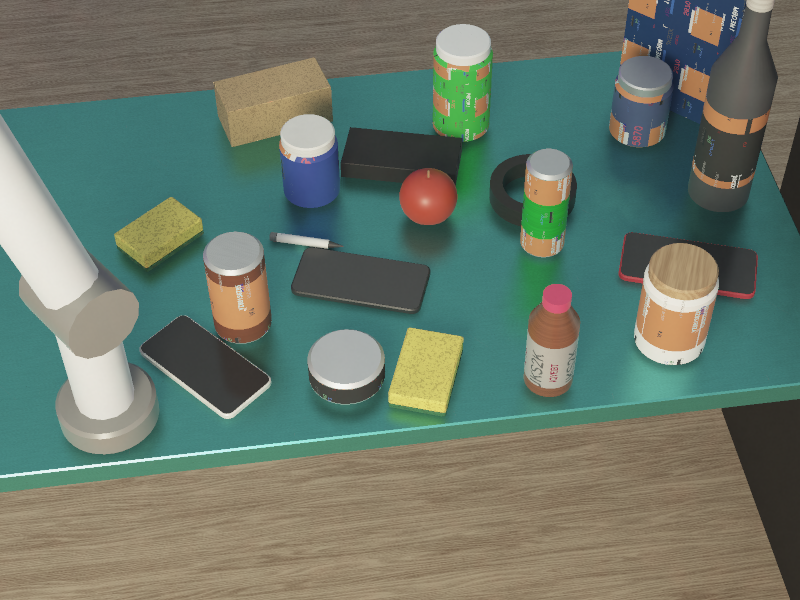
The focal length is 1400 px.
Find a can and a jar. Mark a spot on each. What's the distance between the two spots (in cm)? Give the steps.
Can: pixel (346, 366), depth ≈ 152.8 cm
Jar: pixel (676, 303), depth ≈ 149.0 cm
Offset in the image plane ≈ 35.8 cm
Depth offset = 152.8 - 149.0 = 3.8 cm
Total distance = √(offset in the image plane² + depth offset²) = √(35.8² + 3.8²) = 36.0 cm
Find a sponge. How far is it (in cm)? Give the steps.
Position in the image: (159, 234)
Opposite edges: (127, 255), (191, 212)
Size in pixels = √((191 - 127)² + (255 - 212)²) = 77 px
Real size ≈ 9.4 cm
Depth = focal length · real size / size in pixels = 1400 · 9.4 / 77 = 170.9 cm
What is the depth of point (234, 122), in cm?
178.8
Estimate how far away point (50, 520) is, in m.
2.488
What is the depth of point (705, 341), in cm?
157.0
